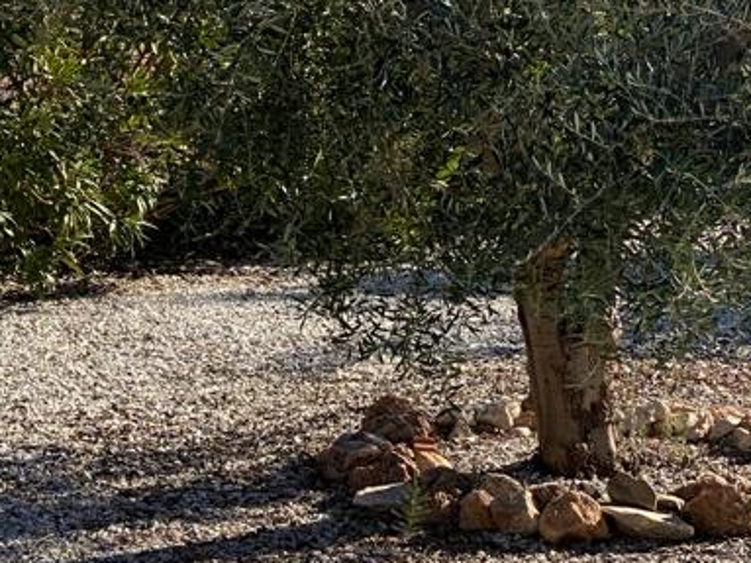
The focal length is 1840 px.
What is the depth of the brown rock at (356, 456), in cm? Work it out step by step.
Endpoints: (328, 485), (388, 442)
True span ≈ 27.1 cm
Span in pixels = √((388 - 328)² + (485 - 442)²) = 74 px
Depth = focal length × true span / span in pixels = 1840 × 27.1 / 74 = 673.8 cm
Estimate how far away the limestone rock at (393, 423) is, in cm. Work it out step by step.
Endpoints: (361, 420), (432, 420)
True span ≈ 27.6 cm
Span in pixels = 432 - 361 = 71 px
Depth = focal length × true span / span in pixels = 1840 × 27.6 / 71 = 715.3 cm
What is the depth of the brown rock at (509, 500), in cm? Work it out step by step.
Endpoints: (509, 475), (509, 535)
True span ≈ 19.9 cm
Span in pixels = 535 - 475 = 60 px
Depth = focal length × true span / span in pixels = 1840 × 19.9 / 60 = 610.3 cm
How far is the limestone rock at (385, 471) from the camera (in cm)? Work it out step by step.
Endpoints: (345, 481), (416, 466)
True span ≈ 26.0 cm
Span in pixels = √((416 - 345)² + (481 - 466)²) = 73 px
Depth = focal length × true span / span in pixels = 1840 × 26.0 / 73 = 655.3 cm
